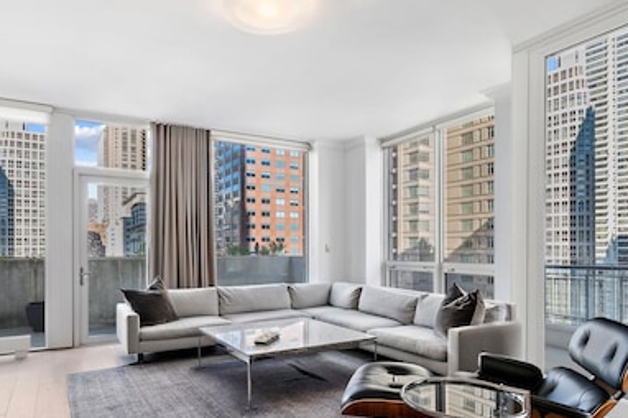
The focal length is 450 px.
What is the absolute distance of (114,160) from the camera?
546cm

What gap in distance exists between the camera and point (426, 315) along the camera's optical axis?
14.8 feet

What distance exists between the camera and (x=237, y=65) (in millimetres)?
4004

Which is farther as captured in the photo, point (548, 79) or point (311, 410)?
point (548, 79)

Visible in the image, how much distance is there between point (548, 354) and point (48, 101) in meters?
5.46

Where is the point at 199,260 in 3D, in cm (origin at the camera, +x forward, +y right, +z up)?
(568, -149, -69)

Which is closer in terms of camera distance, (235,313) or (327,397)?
(327,397)

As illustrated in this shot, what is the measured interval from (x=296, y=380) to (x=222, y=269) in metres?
2.76

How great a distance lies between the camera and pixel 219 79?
433cm

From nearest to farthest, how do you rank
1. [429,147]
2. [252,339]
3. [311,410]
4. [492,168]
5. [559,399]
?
[559,399] → [311,410] → [252,339] → [492,168] → [429,147]

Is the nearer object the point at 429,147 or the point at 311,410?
the point at 311,410

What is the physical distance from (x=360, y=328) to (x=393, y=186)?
2709 mm

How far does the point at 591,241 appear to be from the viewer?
3479 mm

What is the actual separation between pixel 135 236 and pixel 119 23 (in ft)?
9.62

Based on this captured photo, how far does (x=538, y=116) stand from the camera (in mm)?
3680

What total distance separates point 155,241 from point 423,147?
3708 mm

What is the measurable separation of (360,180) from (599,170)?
353cm

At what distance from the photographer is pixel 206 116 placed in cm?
546

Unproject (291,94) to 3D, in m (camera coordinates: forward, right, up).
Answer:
(4.82, -0.24, 1.18)

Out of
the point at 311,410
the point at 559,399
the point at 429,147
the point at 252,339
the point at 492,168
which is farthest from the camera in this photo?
the point at 429,147

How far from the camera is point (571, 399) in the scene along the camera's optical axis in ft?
7.15

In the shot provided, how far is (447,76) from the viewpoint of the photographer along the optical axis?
4414 millimetres

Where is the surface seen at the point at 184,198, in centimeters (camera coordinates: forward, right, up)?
(565, -165, 12)
